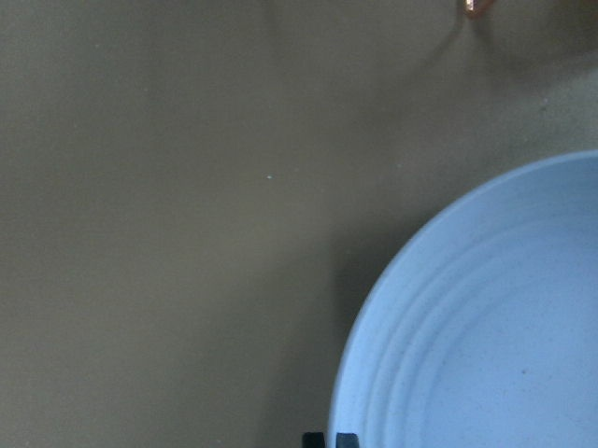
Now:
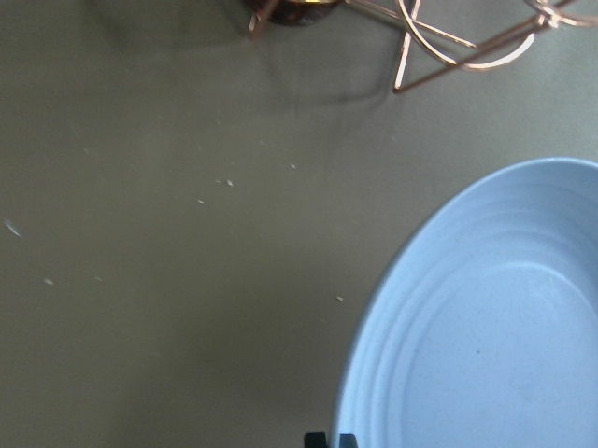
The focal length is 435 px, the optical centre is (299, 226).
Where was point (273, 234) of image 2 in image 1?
out of view
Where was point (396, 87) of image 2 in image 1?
out of view
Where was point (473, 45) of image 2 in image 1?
out of view
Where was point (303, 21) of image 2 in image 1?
out of view
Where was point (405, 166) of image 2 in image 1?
out of view
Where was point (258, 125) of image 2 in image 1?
out of view
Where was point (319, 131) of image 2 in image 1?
out of view
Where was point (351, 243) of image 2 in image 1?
out of view
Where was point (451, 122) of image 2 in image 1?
out of view
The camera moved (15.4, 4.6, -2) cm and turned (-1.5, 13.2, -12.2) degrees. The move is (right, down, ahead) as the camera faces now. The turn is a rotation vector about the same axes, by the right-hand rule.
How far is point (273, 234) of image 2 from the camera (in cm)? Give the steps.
Same point in image 1: out of view, so can't triangulate
Depth: about 24.4 cm
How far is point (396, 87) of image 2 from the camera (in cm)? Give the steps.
Same point in image 1: out of view, so can't triangulate
Depth: about 26.1 cm
